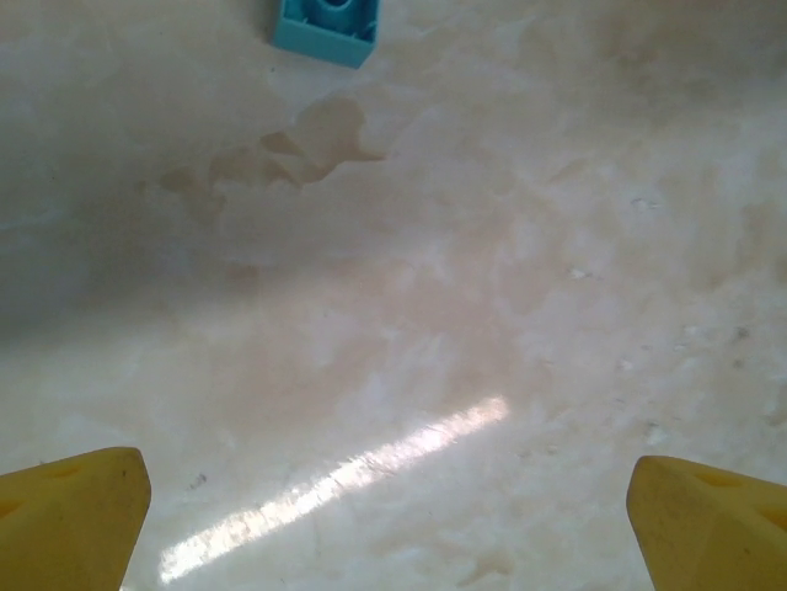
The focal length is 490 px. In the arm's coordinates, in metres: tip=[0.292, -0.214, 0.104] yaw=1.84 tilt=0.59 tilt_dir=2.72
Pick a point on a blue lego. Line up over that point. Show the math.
Blue lego: at (326, 27)
Going straight down, the gripper lands at: (292, 391)
Offset right in the image ≈ 0.007 m
Offset up in the image ≈ 0.124 m
Image right, in the arm's axes = (cos(yaw), sin(yaw)) = (cos(1.84), sin(1.84)) = (-0.266, 0.964)
Image up, in the arm's axes = (-sin(yaw), cos(yaw)) = (-0.964, -0.266)
Move = offset right * image right + offset up * image up = 0.007 * (-0.266, 0.964) + 0.124 * (-0.964, -0.266) = (-0.121, -0.026) m
Goal = tip + move = (0.292, -0.214) + (-0.121, -0.026) = (0.171, -0.240) m
Length of the move = sqrt((-0.121)^2 + (-0.026)^2) = 0.124 m
Already lined up (within 0.02 m)? 0.124 >= 0.02, so no
